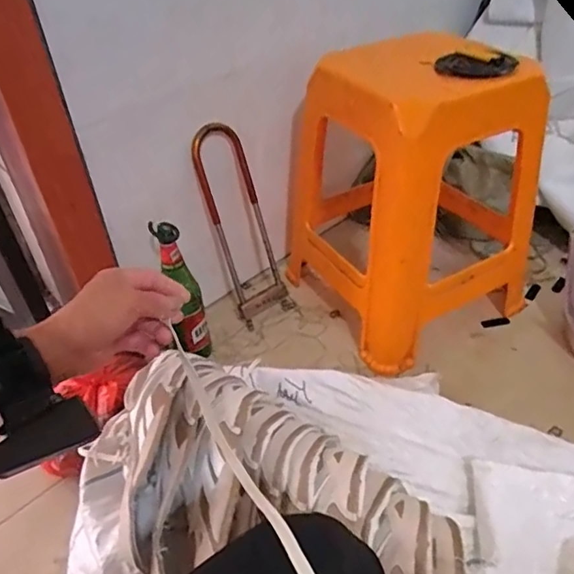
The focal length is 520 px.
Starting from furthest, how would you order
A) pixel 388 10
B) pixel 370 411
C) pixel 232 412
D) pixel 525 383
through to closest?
pixel 388 10
pixel 525 383
pixel 370 411
pixel 232 412

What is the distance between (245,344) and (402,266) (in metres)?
0.340

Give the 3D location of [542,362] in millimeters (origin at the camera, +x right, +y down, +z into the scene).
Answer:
(492, 144, 1006)

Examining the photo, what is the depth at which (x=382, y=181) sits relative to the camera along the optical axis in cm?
80.4

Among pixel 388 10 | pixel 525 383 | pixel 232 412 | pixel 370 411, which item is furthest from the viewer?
pixel 388 10

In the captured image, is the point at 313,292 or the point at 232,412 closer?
the point at 232,412

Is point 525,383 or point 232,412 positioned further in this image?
point 525,383

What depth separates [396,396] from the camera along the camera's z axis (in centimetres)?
75.9

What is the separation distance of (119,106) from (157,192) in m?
0.220

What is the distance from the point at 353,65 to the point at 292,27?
265 millimetres

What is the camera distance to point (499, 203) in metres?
1.206

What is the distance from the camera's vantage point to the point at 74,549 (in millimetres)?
644

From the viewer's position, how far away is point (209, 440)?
1.907ft

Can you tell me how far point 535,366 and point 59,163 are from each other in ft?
3.004

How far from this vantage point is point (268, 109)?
1.133 meters

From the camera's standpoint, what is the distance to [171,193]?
3.265 feet

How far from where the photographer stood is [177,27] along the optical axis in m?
0.750

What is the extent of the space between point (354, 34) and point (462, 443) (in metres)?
0.947

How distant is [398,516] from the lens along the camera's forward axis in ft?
1.719

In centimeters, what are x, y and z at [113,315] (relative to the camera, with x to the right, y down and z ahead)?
(-12.5, 2.0, 37.8)

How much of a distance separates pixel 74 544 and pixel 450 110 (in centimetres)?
74.7

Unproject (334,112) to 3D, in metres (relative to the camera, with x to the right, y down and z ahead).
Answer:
(0.085, -0.315, 0.941)

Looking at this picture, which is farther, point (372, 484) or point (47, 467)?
point (47, 467)
